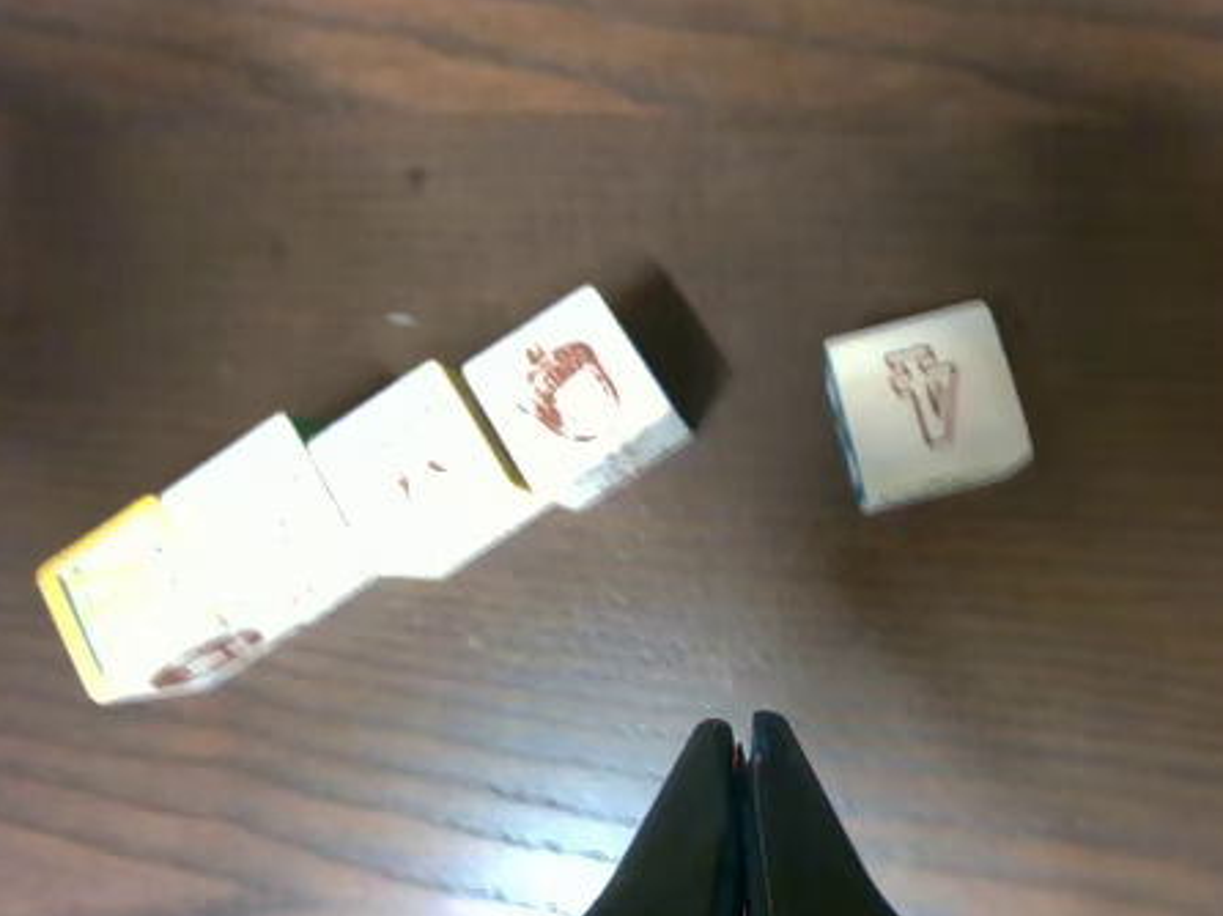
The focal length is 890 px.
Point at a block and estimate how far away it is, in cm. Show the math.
Position in the image: (925, 393)
Edge pixels: (904, 318), (949, 491)
Span in pixels = sqrt((949 - 904)^2 + (491 - 318)^2) = 179 px
True span ≈ 3.2 cm
Distance from the camera = focal length * true span / span in pixels = 890 * 3.2 / 179 = 15.9 cm
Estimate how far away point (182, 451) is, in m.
0.206
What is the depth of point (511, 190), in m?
0.207
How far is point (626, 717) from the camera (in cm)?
18.5
